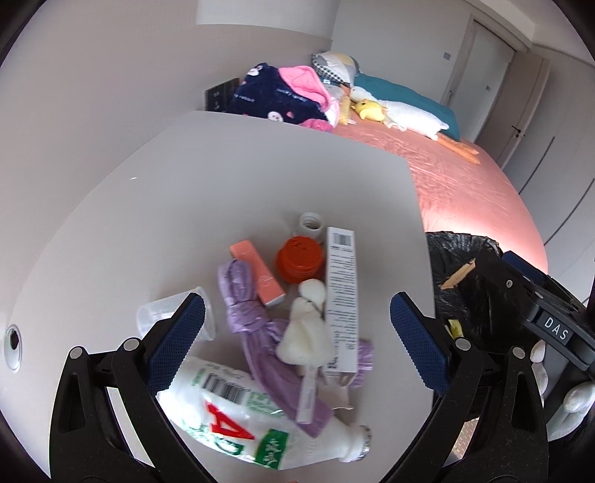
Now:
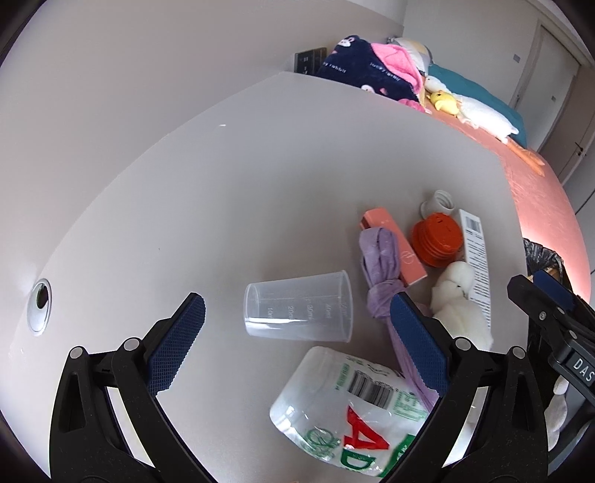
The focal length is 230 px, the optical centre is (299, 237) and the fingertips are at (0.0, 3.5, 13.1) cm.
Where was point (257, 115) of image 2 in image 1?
[161, 163]
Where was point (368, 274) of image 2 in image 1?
[226, 299]
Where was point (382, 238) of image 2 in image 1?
[234, 269]
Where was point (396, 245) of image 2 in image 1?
[249, 272]
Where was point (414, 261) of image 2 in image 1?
[271, 283]
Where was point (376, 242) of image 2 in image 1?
[227, 273]
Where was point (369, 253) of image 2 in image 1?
[221, 282]
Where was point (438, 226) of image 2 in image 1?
[294, 249]
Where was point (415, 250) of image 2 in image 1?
[275, 272]
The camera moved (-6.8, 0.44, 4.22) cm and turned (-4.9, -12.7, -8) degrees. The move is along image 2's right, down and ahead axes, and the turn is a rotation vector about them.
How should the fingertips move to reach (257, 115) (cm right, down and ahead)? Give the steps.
Match in image 1: (161, 163)
Lens distortion: too large to triangulate
Depth ≈ 28.5 cm
Right of the camera ≈ -5.9 cm
Down from the camera ≈ -16.9 cm
Offset = (right, down, depth) - fingertips = (-5.9, -16.9, 28.5) - (0.0, 3.5, 13.1) = (-5.9, -20.4, 15.4) cm
Would the fingertips close on that exact spot? no
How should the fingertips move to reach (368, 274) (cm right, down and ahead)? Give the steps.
Match in image 1: (226, 299)
Lens distortion: too large to triangulate
Depth ≈ 14.1 cm
Right of the camera ≈ 4.4 cm
Down from the camera ≈ 2.4 cm
Offset = (right, down, depth) - fingertips = (4.4, 2.4, 14.1) - (0.0, 3.5, 13.1) = (4.4, -1.1, 1.0) cm
Would the fingertips close on that exact spot? maybe
